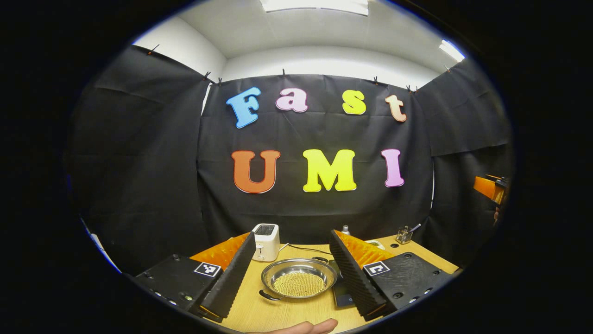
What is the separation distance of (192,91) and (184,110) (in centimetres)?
20.9

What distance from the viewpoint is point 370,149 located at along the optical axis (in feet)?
2.964

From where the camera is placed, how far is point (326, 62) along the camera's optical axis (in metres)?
1.075

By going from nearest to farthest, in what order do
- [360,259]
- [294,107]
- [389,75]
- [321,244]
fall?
[360,259]
[321,244]
[294,107]
[389,75]

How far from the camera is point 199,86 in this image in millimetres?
798

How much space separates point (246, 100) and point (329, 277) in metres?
1.248

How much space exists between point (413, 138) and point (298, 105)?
0.913 meters

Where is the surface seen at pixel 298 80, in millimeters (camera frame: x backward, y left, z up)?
(-967, -24, 799)

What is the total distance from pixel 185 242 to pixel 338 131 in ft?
4.205

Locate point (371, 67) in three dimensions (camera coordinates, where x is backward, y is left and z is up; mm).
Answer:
(-1092, -846, 1286)

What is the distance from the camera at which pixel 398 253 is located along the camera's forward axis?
488mm

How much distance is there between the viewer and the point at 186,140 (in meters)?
0.735

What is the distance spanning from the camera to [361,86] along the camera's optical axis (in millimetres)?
983

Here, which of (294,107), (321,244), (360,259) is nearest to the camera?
(360,259)

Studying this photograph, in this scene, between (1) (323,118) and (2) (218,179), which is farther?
(1) (323,118)

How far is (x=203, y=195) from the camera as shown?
81.9cm

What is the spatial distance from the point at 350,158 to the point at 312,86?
0.692m

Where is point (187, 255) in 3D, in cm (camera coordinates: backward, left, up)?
(-56.3, 65.9, -59.5)

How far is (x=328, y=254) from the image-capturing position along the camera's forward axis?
24.45 inches

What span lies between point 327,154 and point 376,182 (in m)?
0.390

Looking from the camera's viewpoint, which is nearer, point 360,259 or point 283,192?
point 360,259

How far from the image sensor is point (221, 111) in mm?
897
